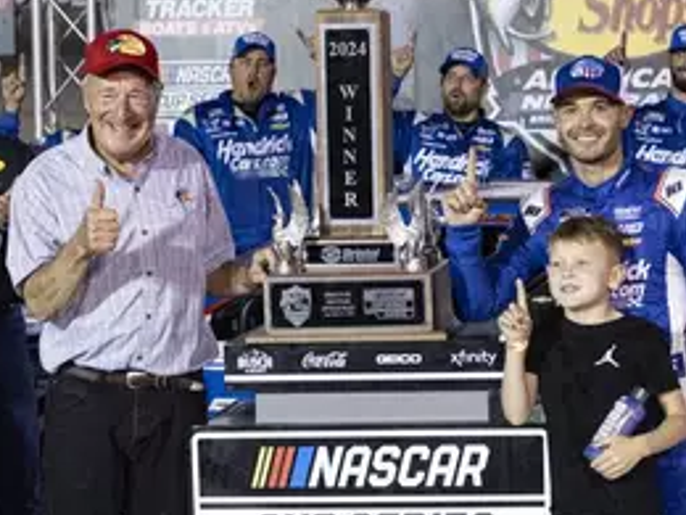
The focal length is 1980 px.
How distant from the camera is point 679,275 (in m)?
4.74

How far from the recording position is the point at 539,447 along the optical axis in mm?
4671

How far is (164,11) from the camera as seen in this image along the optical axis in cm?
1037

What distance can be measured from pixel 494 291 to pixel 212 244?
764 mm

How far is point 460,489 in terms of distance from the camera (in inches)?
186

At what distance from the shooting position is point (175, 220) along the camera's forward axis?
502 centimetres

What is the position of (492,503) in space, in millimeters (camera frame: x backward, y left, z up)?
(-4704, -355, -585)

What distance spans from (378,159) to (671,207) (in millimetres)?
935

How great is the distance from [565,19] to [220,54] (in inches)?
70.9

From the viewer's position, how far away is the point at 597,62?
4.68 meters

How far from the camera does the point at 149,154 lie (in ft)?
16.6

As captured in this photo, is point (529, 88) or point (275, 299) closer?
point (275, 299)

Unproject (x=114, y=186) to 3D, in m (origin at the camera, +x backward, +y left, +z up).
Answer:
(-4.97, 0.57, 0.18)

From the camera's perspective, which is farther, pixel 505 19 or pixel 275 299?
pixel 505 19

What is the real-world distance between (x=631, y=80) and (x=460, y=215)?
5.53 m

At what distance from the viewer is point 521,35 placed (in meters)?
10.1

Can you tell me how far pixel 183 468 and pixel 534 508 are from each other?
3.11ft

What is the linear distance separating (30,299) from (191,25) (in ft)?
18.7

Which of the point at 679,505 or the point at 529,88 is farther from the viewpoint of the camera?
the point at 529,88

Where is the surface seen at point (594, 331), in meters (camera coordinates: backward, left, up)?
(-4.55, -0.58, -0.17)

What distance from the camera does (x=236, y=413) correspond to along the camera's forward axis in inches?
198
